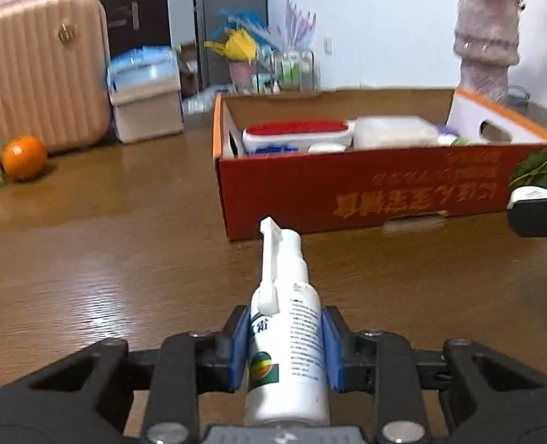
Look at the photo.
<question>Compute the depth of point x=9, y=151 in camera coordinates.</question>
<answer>43.7 cm</answer>
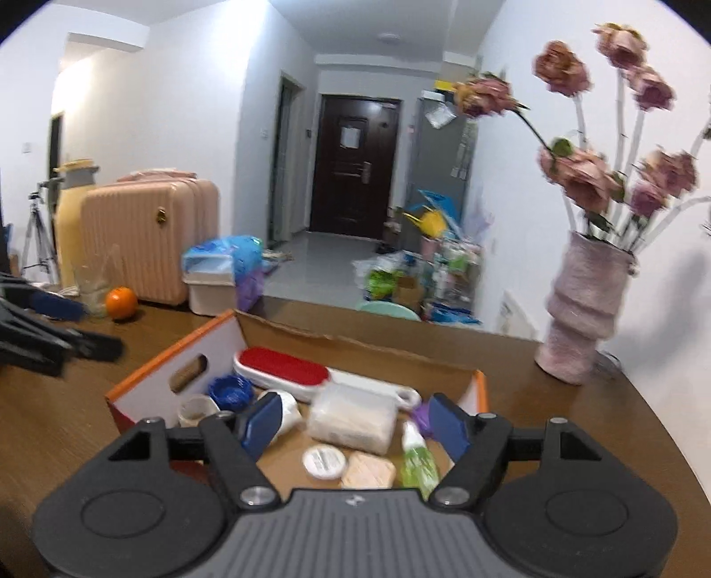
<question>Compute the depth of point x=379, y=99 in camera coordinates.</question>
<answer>388.8 cm</answer>
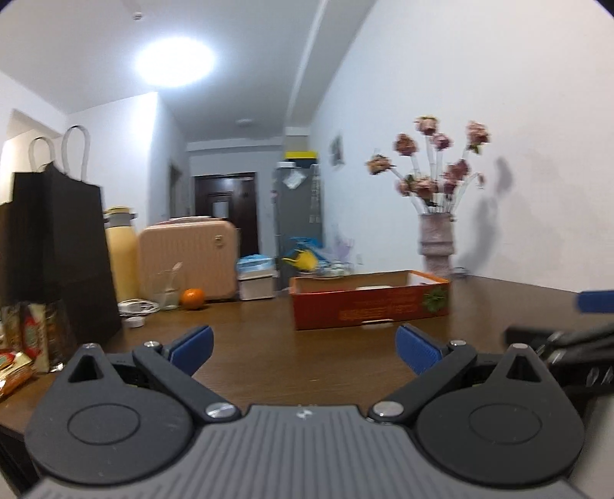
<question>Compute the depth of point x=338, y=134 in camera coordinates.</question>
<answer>259.3 cm</answer>
